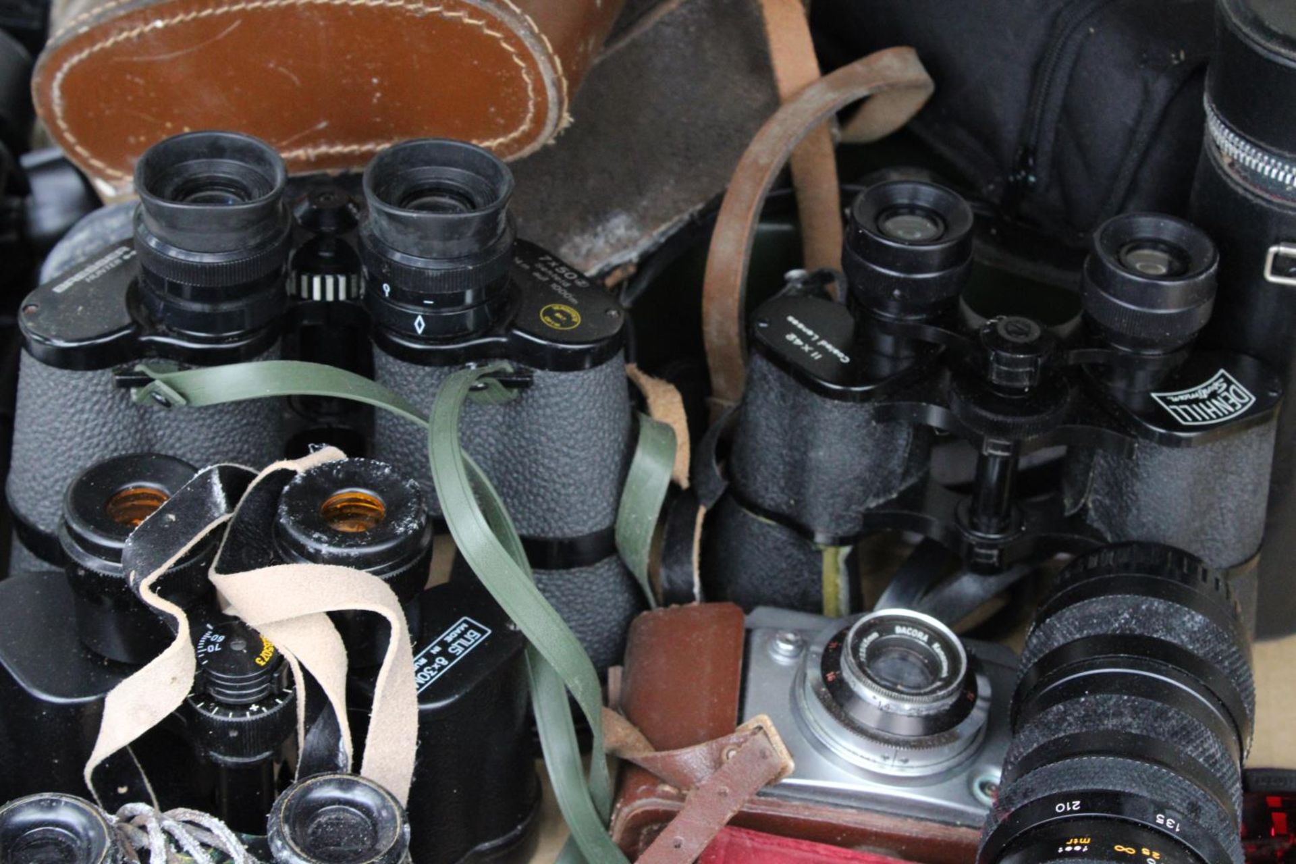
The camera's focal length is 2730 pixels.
What's the end-to-end length of the binoculars located at (345, 314), in inches?
It comes to about 7.2 inches.
Estimate the camera's range to the binoculars located at (345, 314). Report lengths in inches.
Close to 33.9 inches.
How wide must the gripper open to fit around the black binoculars located at (995, 401), in inches?
Around 6.8 inches across.
